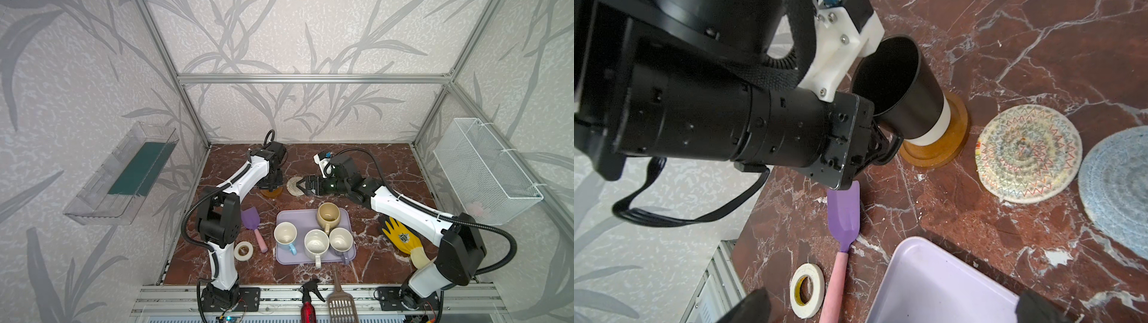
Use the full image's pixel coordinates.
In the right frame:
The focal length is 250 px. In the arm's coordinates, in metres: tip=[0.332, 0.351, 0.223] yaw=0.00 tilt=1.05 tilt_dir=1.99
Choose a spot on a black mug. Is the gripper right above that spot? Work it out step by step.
Black mug: pixel (909, 96)
Spot straight below the gripper: (1005, 289)
Error right in the picture ≈ -0.031 m
Error up in the picture ≈ 0.157 m
Picture right, in the arm's axes = (cos(yaw), sin(yaw)) = (cos(0.00), sin(0.00)) = (1.000, 0.000)
Picture up, in the arm's axes = (-sin(yaw), cos(yaw)) = (0.000, 1.000)
Move = error right × picture right + error up × picture up = -0.031 × (1.000, 0.000) + 0.157 × (0.000, 1.000) = (-0.031, 0.157) m
Target = tip + move = (0.332, 0.351) + (-0.031, 0.157) = (0.301, 0.508) m
Distance to move = √((-0.031)² + 0.157²) = 0.160 m
Lined up (within 0.02 m)? 0.160 ≥ 0.02, so no
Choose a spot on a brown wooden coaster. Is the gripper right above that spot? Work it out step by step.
Brown wooden coaster: pixel (950, 138)
Spot straight below the gripper: (1005, 289)
Error right in the picture ≈ -0.034 m
Error up in the picture ≈ 0.165 m
Picture right, in the arm's axes = (cos(yaw), sin(yaw)) = (cos(0.00), sin(0.00)) = (1.000, 0.000)
Picture up, in the arm's axes = (-sin(yaw), cos(yaw)) = (0.000, 1.000)
Move = error right × picture right + error up × picture up = -0.034 × (1.000, 0.000) + 0.165 × (0.000, 1.000) = (-0.034, 0.165) m
Target = tip + move = (0.332, 0.351) + (-0.034, 0.165) = (0.298, 0.516) m
Distance to move = √((-0.034)² + 0.165²) = 0.168 m
Lined up (within 0.02 m)? 0.168 ≥ 0.02, so no
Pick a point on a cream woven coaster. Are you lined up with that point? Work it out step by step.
Cream woven coaster: pixel (1027, 154)
Spot straight below the gripper: (1005, 289)
Error right in the picture ≈ 0.046 m
Error up in the picture ≈ 0.125 m
Picture right, in the arm's axes = (cos(yaw), sin(yaw)) = (cos(0.00), sin(0.00)) = (1.000, 0.000)
Picture up, in the arm's axes = (-sin(yaw), cos(yaw)) = (0.000, 1.000)
Move = error right × picture right + error up × picture up = 0.046 × (1.000, 0.000) + 0.125 × (0.000, 1.000) = (0.046, 0.125) m
Target = tip + move = (0.332, 0.351) + (0.046, 0.125) = (0.378, 0.476) m
Distance to move = √(0.046² + 0.125²) = 0.133 m
Lined up (within 0.02 m)? 0.133 ≥ 0.02, so no
